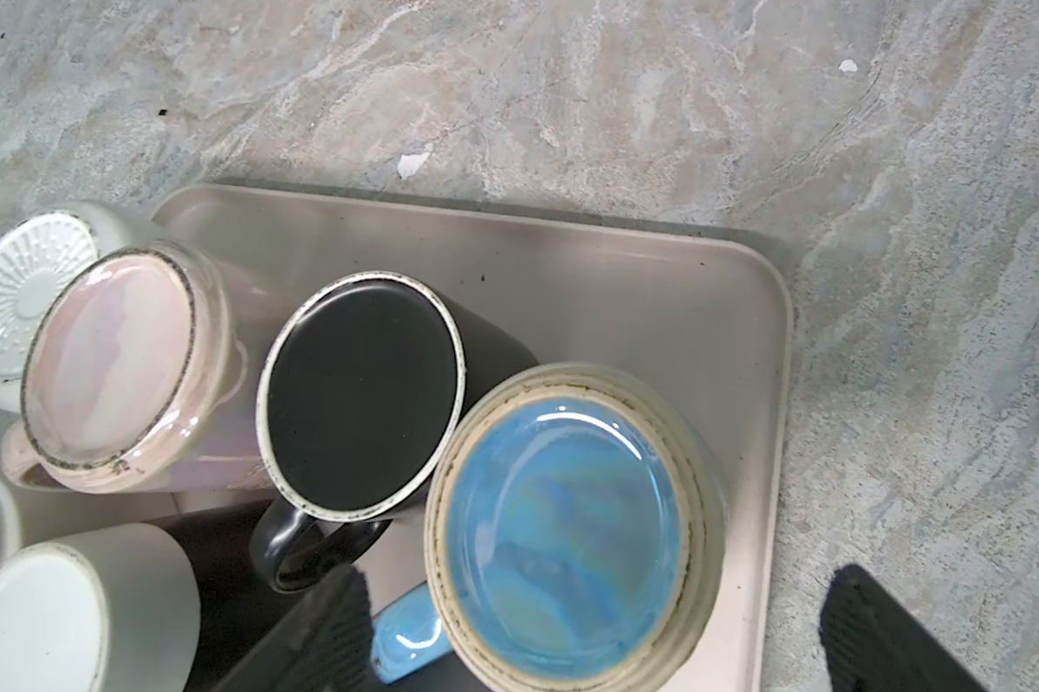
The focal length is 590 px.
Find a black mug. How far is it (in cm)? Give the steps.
Pixel: (381, 365)
Opposite edges: (256, 528), (448, 299)
Apparent size = √((448 − 256)² + (528 − 299)²) = 299 px
True size ≈ 10.8 cm
Depth = focal length × true size / apparent size = 590 × 10.8 / 299 = 21.3 cm
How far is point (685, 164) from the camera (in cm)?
31.4
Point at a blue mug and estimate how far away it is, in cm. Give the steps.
Pixel: (566, 595)
Opposite edges: (428, 496), (710, 610)
Apparent size = √((710 − 428)² + (610 − 496)²) = 304 px
True size ≈ 8.2 cm
Depth = focal length × true size / apparent size = 590 × 8.2 / 304 = 15.9 cm
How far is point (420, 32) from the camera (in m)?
0.383
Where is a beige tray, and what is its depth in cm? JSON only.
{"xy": [670, 307], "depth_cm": 28.8}
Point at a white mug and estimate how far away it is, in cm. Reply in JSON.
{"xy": [81, 231], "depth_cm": 26.2}
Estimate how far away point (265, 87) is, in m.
0.393
